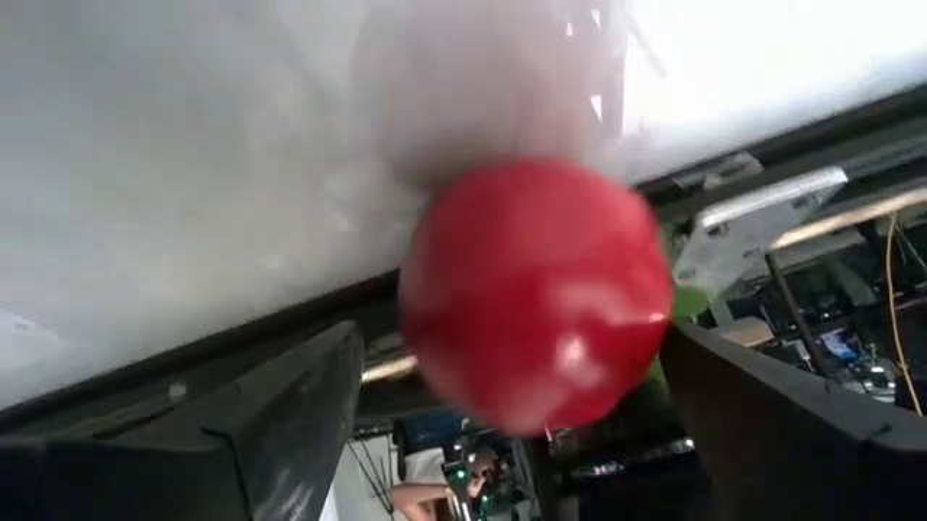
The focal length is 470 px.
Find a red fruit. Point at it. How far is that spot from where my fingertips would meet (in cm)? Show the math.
Where the fingertips would meet: pixel (516, 343), depth ≈ 10.9 cm
Red fruit: pixel (536, 287), depth ≈ 9.5 cm
Ahead = object depth − fingertip depth = 9.5 − 10.9 = -1.4 cm
Right of the fingertips ≈ 0.3 cm
Down from the fingertips ≈ -1.4 cm
Straight-line distance = √(ahead² + right² + down²) = √((-1.4)² + 0.3² + (-1.4)²) = 2.0 cm
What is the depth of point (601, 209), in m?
0.104
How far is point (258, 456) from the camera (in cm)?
6.5
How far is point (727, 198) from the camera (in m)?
0.163
